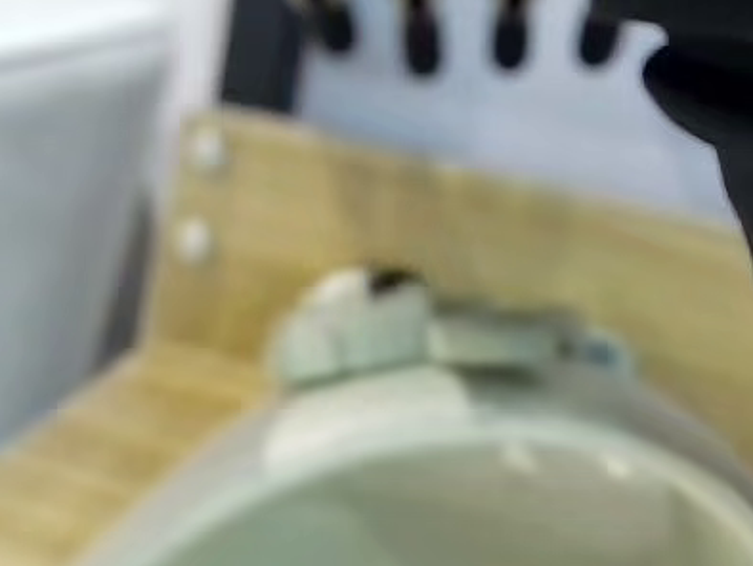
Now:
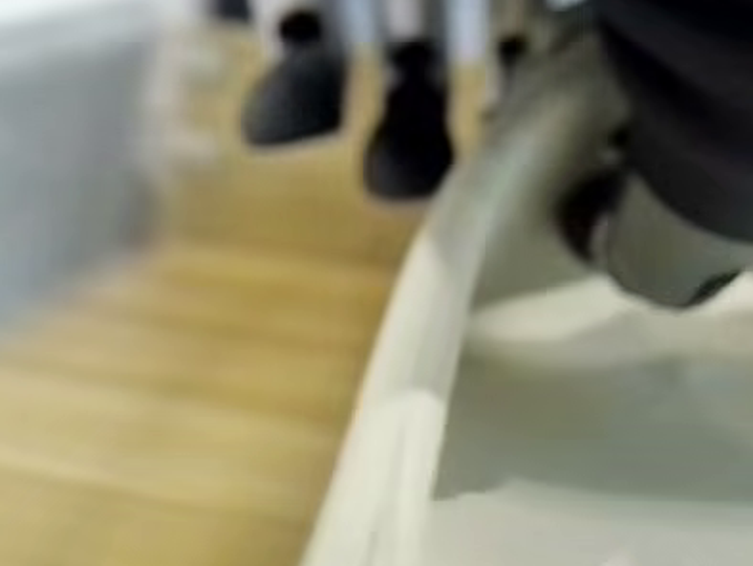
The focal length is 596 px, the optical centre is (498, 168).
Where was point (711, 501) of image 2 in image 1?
out of view
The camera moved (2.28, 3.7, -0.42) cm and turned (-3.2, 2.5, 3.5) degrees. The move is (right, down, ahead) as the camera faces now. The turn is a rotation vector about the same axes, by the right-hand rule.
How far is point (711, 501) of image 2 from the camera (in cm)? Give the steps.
Same point in image 1: out of view, so can't triangulate
Depth by eye ≈ 16.7 cm
